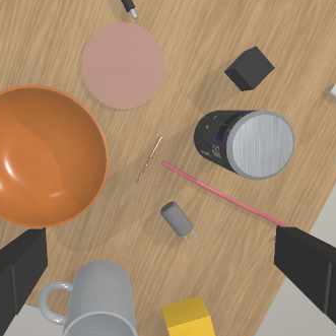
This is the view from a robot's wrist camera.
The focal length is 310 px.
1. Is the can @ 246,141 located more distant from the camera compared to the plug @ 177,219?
no
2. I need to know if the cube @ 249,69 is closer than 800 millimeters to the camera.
yes
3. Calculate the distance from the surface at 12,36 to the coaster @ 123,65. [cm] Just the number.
13.3
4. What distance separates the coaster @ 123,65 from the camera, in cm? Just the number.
38.0
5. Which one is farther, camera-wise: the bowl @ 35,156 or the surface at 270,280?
surface at 270,280
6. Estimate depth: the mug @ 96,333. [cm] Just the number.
38.9
